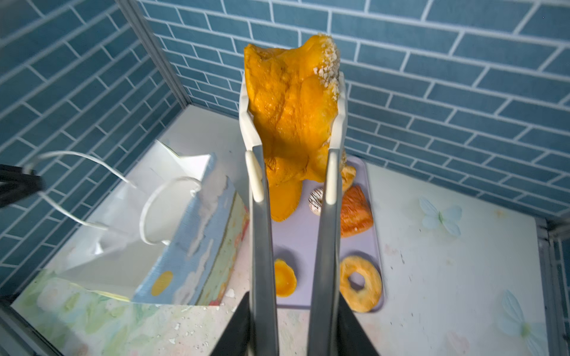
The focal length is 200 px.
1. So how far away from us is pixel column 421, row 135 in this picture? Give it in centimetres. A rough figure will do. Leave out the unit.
49
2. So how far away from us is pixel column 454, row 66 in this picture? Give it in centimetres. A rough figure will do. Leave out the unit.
35
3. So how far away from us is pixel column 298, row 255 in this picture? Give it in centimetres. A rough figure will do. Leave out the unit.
50
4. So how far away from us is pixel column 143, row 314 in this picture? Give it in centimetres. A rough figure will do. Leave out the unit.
46
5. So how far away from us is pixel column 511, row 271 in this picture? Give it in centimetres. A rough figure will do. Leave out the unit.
46
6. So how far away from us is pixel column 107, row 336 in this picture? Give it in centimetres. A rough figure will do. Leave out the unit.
44
